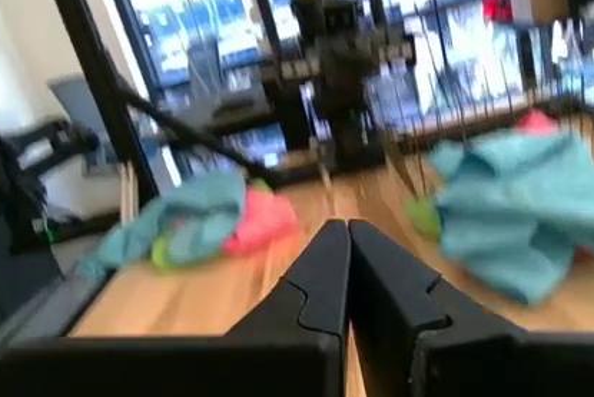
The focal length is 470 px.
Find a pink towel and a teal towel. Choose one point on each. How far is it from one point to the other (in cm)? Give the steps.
Pink towel: at (268, 221), depth ≈ 61.6 cm
Teal towel: at (202, 208), depth ≈ 63.8 cm
Difference in the image plane ≈ 9.4 cm
Depth difference = 63.8 - 61.6 = 2.2 cm
Total distance = √(difference in the image plane² + depth difference²) = √(9.4² + 2.2²) = 9.7 cm
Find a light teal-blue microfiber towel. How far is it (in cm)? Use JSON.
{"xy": [530, 202], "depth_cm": 38.5}
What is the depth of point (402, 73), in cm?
61.4
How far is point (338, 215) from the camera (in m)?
0.630
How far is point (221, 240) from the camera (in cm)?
59.3
